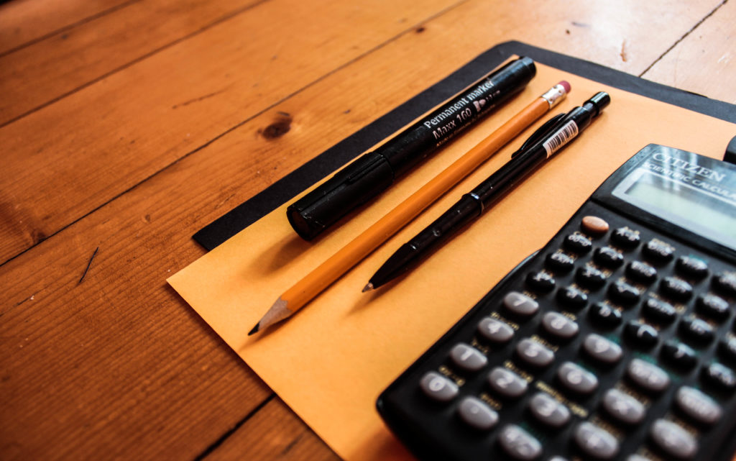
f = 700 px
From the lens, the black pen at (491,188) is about 29.7 cm away.
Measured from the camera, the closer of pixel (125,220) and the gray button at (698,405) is the gray button at (698,405).
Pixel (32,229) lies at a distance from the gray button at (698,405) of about 28.6 cm.
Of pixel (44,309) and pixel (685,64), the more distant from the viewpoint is pixel (685,64).
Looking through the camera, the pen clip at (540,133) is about 31.9 cm away.
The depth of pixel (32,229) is 32.5 cm.
